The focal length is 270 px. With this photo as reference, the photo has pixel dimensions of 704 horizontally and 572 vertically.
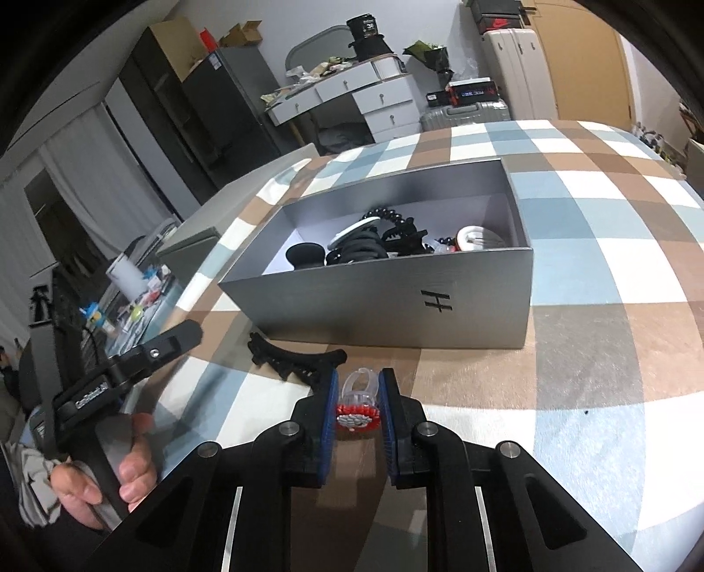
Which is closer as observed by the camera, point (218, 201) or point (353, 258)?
point (353, 258)

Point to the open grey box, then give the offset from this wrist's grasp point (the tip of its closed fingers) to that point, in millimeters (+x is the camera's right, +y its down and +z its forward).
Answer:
(395,299), offset (16, -39, -6)

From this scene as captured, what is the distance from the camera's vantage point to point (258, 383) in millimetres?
181

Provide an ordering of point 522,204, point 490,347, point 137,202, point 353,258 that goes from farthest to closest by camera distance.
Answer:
point 137,202 > point 522,204 > point 353,258 > point 490,347

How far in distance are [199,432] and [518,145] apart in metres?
0.483

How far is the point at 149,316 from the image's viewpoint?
0.680m

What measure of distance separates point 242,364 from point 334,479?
12.6cm

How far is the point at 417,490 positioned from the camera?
3.87 inches

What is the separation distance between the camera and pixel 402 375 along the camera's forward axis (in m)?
0.143

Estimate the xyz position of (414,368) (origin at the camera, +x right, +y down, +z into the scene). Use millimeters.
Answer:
(30, 34, 142)

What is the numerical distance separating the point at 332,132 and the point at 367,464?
209.6 cm

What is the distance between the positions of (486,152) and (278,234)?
29.1 cm

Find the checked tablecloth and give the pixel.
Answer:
[593, 396]

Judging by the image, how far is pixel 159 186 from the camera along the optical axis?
7.393ft

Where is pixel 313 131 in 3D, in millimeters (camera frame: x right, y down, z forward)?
(-368, -1392, 1823)

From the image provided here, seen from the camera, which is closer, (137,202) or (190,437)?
(190,437)

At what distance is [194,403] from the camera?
194 mm

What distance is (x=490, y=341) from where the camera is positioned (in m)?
0.125

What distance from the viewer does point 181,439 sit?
17.0cm

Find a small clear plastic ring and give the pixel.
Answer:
(358, 403)
